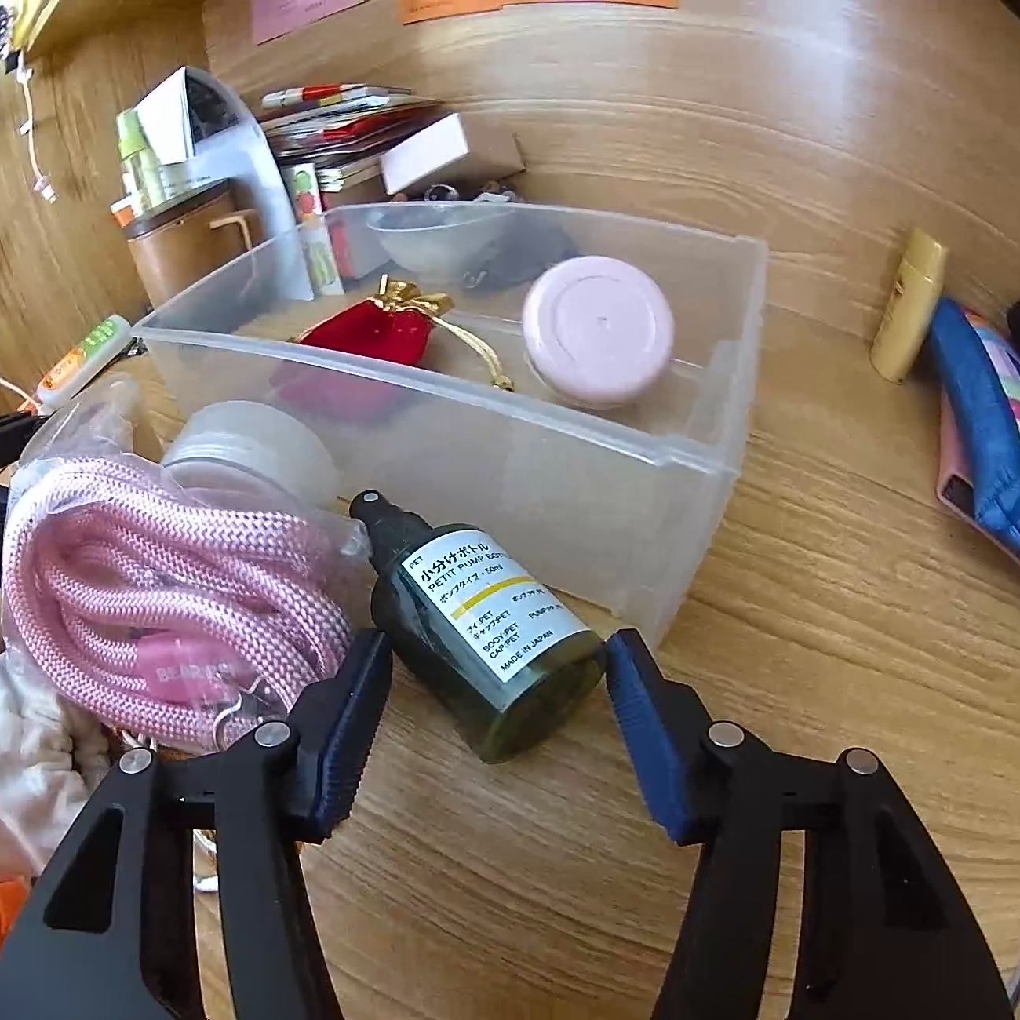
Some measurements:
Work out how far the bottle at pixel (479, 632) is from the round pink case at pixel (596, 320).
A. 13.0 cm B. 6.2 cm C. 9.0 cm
A
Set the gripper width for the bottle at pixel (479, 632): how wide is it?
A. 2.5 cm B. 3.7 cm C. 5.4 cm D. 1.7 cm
B
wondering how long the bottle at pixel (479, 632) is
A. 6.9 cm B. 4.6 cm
A
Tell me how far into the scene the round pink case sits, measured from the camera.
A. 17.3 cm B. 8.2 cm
A
